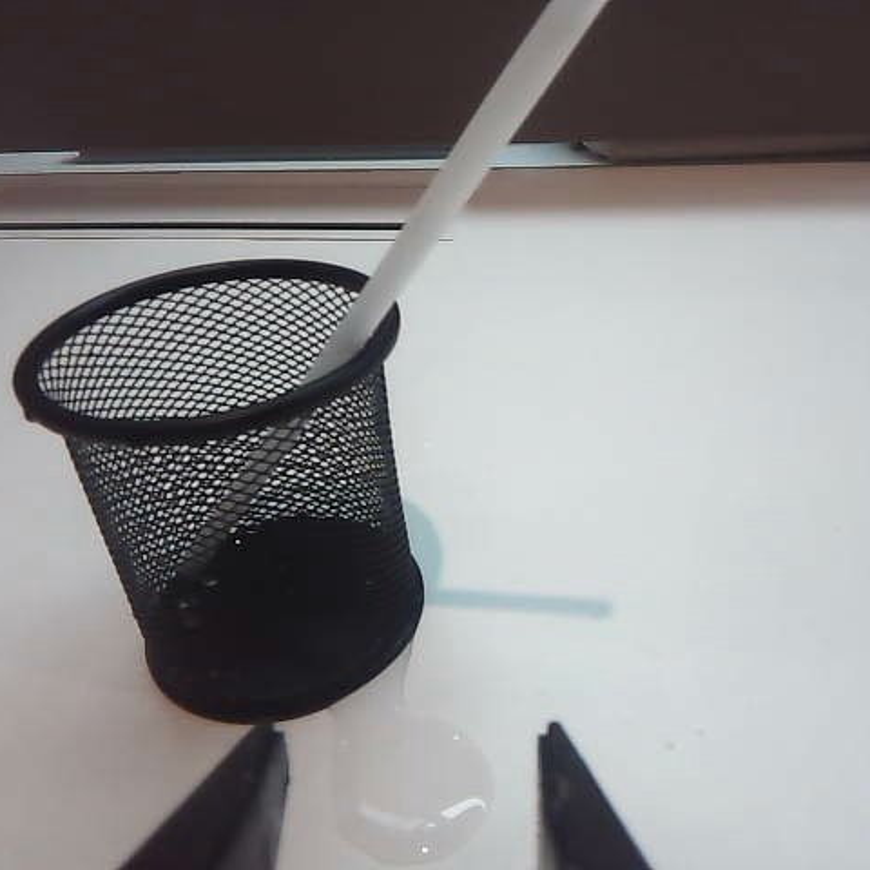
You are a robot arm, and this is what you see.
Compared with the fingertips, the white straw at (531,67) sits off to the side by 0.014 m to the right.
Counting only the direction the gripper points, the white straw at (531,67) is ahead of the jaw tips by 0.090 m.
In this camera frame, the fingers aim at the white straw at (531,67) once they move up.
